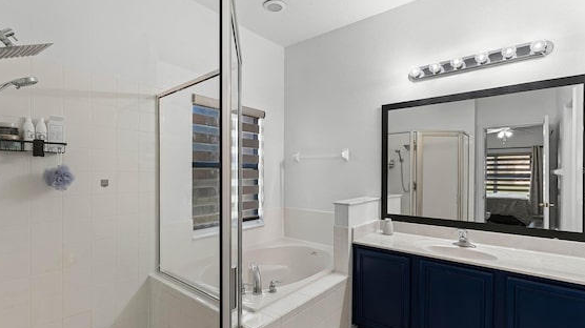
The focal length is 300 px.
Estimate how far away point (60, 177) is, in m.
1.235
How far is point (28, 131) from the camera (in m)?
1.165
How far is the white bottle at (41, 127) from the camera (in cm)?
118.9
